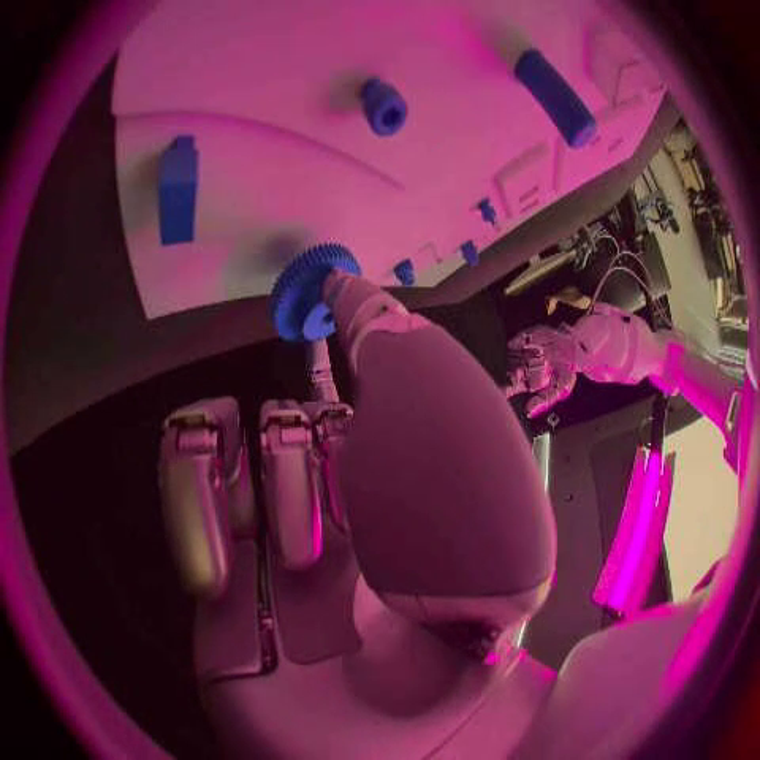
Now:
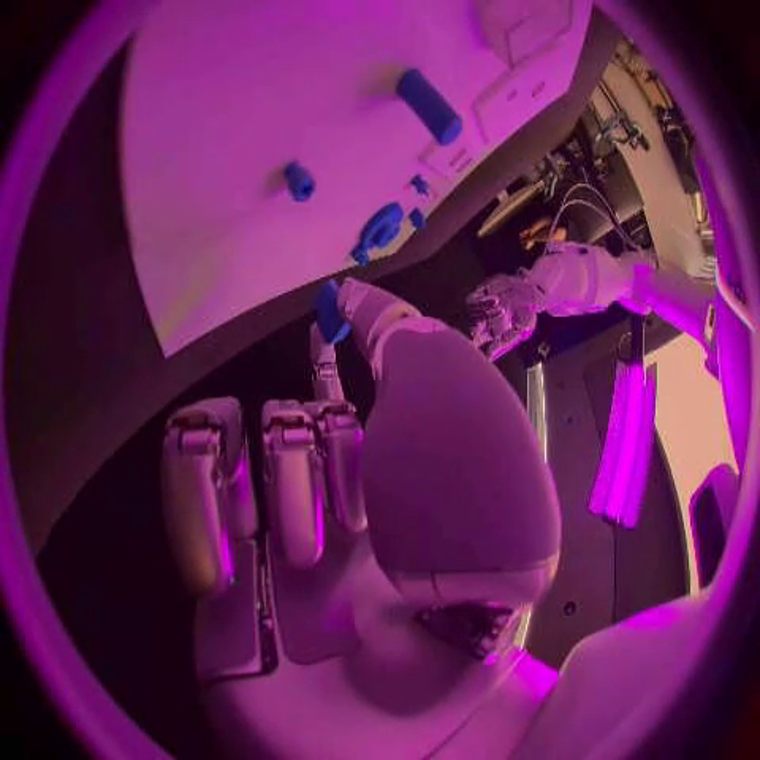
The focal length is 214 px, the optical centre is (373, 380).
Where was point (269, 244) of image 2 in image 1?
[309, 210]
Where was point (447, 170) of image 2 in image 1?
[514, 205]
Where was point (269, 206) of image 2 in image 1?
[324, 144]
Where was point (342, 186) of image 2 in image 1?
[417, 167]
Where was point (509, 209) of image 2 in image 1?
[538, 273]
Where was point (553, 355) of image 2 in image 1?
[561, 427]
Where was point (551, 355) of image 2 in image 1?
[559, 427]
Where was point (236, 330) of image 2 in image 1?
[245, 317]
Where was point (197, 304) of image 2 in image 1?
[196, 260]
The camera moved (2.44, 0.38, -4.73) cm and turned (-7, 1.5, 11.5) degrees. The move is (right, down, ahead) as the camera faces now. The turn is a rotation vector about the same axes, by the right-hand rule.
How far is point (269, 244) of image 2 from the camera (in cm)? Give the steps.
Same point in image 1: (309, 210)
Lens distortion: too large to triangulate
Depth ~ 13.8 cm
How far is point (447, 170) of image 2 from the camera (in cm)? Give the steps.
Same point in image 1: (514, 205)
Lens distortion: too large to triangulate
Depth ~ 19.6 cm
